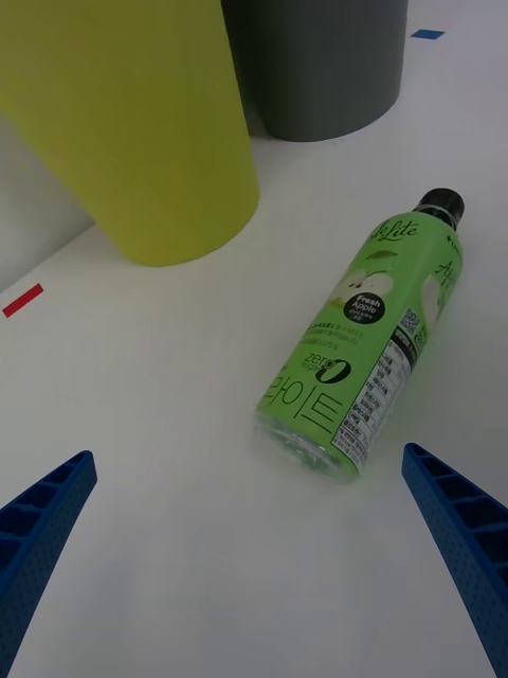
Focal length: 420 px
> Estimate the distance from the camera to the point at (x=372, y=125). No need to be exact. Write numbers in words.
Four hundred thirty-one millimetres
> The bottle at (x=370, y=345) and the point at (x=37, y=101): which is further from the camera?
The point at (x=37, y=101)
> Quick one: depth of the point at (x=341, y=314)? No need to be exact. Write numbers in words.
Two hundred twenty-six millimetres
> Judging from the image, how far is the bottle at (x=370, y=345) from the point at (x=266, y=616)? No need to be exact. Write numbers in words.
One hundred forty-four millimetres
